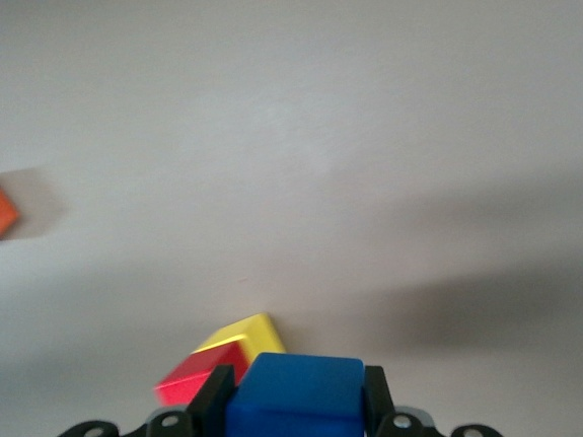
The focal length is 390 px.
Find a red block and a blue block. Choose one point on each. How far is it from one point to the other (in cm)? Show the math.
Red block: pixel (178, 387), depth: about 25.9 cm
Blue block: pixel (294, 415), depth: about 13.0 cm
Gap in the image plane: about 9.6 cm
Depth gap = 25.9 - 13.0 = 12.9 cm
Straight-line distance = sqrt(gap in the image plane^2 + depth gap^2) = sqrt(9.6^2 + 12.9^2) = 16.1 cm
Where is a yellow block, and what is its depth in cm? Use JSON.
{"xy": [256, 334], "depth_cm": 33.0}
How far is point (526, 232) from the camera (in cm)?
29.7
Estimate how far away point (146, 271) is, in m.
0.37
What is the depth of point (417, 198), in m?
0.31
